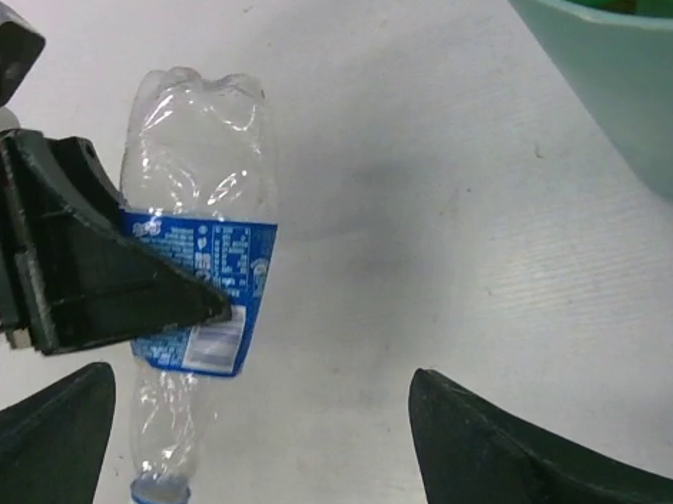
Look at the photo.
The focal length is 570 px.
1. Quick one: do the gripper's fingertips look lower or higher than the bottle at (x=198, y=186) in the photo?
The gripper's fingertips are lower in the photo.
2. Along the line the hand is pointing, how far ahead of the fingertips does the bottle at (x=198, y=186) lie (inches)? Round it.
About 5 in.
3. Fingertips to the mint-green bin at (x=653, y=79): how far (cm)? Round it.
roughly 11 cm
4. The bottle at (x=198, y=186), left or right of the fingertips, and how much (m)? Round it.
Around 0.03 m to the left.
